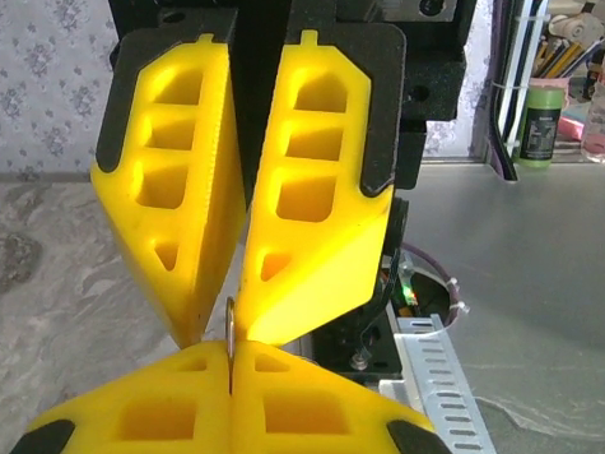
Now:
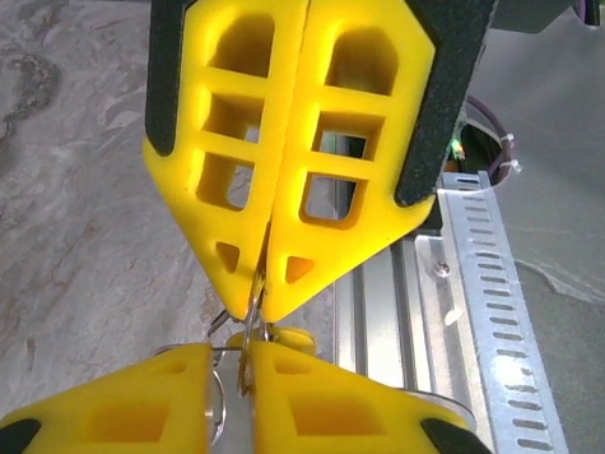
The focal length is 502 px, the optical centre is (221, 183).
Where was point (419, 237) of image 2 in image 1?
[382, 382]
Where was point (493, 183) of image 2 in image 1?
[445, 324]
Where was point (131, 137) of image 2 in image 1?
[106, 303]
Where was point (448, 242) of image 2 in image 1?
[410, 385]
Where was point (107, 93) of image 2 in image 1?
[84, 265]
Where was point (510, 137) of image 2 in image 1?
[453, 280]
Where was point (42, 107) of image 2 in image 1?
[23, 280]
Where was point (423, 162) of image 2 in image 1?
moved
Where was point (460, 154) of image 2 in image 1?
[412, 300]
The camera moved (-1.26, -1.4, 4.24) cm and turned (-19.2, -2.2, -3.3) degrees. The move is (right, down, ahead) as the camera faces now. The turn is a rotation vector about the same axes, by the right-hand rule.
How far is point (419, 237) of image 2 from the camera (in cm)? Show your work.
Match in image 1: (382, 382)
Lens distortion: small
Without the rotation = (382, 382) rotated by (19.2, 2.2, 3.3) degrees = (385, 214)
Shift in x = 385 - 419 = -34 px
Pixels from centre = 385 - 221 = 164 px
Depth = (focal length * move right - pixels from centre * move ahead) / shift = (502 * (-1.26) - 164 * 4.24) / (-34) = (-632.52 - 695.36) / (-34) = -1327.88 / (-34) = 39.1 cm
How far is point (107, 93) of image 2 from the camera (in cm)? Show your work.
Match in image 1: (84, 265)
Lens distortion: small
Without the rotation = (84, 265) rotated by (19.2, 2.2, 3.3) degrees = (105, 88)
Shift in y = 88 - 93 = -5 px, too small to triangulate
Estimated depth: about 51.3 cm
